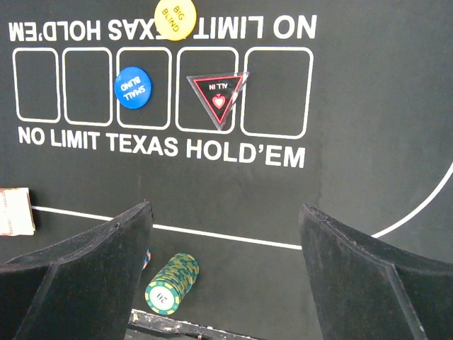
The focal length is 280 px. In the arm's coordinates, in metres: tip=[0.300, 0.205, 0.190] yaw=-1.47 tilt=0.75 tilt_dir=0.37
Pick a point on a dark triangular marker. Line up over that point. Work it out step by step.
Dark triangular marker: at (217, 91)
Spot straight below the gripper: (262, 168)
Offset right in the picture ~ -0.051 m
Offset up in the picture ~ 0.086 m
Picture right, in the arm's axes = (cos(yaw), sin(yaw)) = (cos(-1.47), sin(-1.47)) = (0.101, -0.995)
Picture up, in the arm's axes = (-sin(yaw), cos(yaw)) = (0.995, 0.101)
Move = offset right * picture right + offset up * picture up = -0.051 * (0.101, -0.995) + 0.086 * (0.995, 0.101) = (0.080, 0.059) m
Goal = tip + move = (0.300, 0.205) + (0.080, 0.059) = (0.380, 0.264) m
Length of the move = sqrt(0.080**2 + 0.059**2) = 0.099 m
Lined up before moving (within 0.02 m)? 0.099 >= 0.02, so no
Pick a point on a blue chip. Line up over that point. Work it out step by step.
Blue chip: at (132, 81)
Spot straight below the gripper: (262, 168)
Offset right in the picture ~ -0.157 m
Offset up in the picture ~ 0.101 m
Picture right, in the arm's axes = (cos(yaw), sin(yaw)) = (cos(-1.47), sin(-1.47)) = (0.101, -0.995)
Picture up, in the arm's axes = (-sin(yaw), cos(yaw)) = (0.995, 0.101)
Move = offset right * picture right + offset up * picture up = -0.157 * (0.101, -0.995) + 0.101 * (0.995, 0.101) = (0.085, 0.166) m
Goal = tip + move = (0.300, 0.205) + (0.085, 0.166) = (0.385, 0.371) m
Length of the move = sqrt(0.085**2 + 0.166**2) = 0.186 m
Lined up before moving (within 0.02 m)? 0.186 >= 0.02, so no
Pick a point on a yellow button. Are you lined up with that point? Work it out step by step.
Yellow button: at (175, 15)
Spot straight below the gripper: (262, 168)
Offset right in the picture ~ -0.099 m
Offset up in the picture ~ 0.170 m
Picture right, in the arm's axes = (cos(yaw), sin(yaw)) = (cos(-1.47), sin(-1.47)) = (0.101, -0.995)
Picture up, in the arm's axes = (-sin(yaw), cos(yaw)) = (0.995, 0.101)
Move = offset right * picture right + offset up * picture up = -0.099 * (0.101, -0.995) + 0.170 * (0.995, 0.101) = (0.159, 0.116) m
Goal = tip + move = (0.300, 0.205) + (0.159, 0.116) = (0.459, 0.321) m
Length of the move = sqrt(0.159**2 + 0.116**2) = 0.197 m
Lined up (within 0.02 m)? 0.197 >= 0.02, so no
